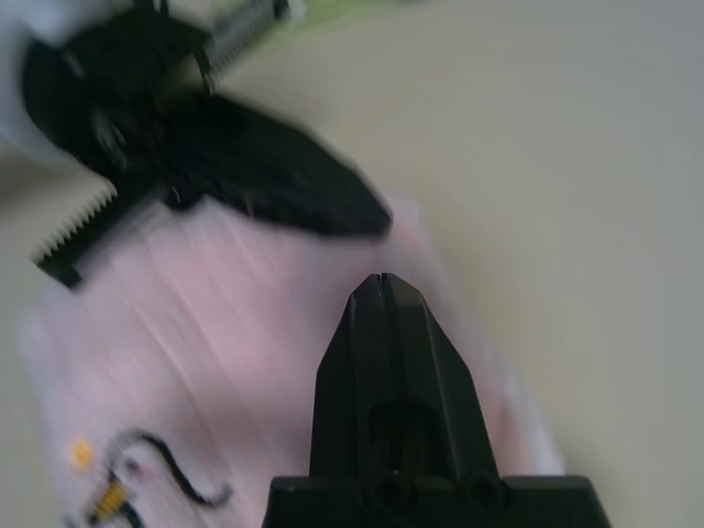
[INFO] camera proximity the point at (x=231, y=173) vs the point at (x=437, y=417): point at (x=437, y=417)
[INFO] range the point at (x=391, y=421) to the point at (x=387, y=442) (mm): 4
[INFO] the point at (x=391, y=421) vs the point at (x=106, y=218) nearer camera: point at (x=391, y=421)
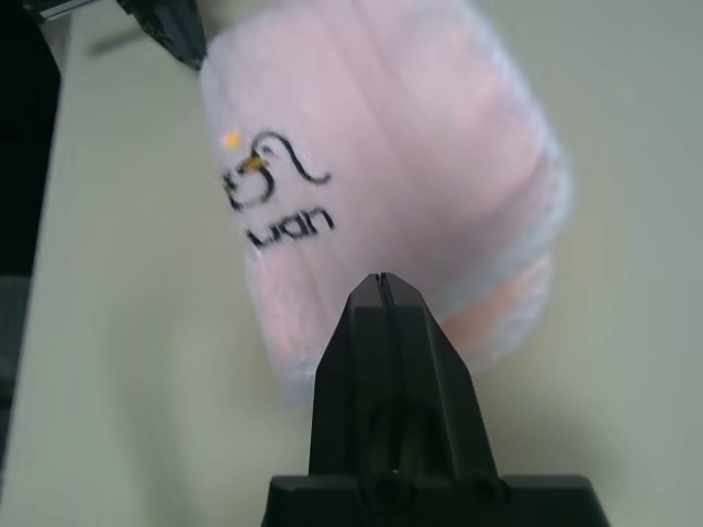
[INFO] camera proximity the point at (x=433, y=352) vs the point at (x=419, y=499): point at (x=419, y=499)
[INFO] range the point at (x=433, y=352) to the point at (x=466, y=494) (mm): 30
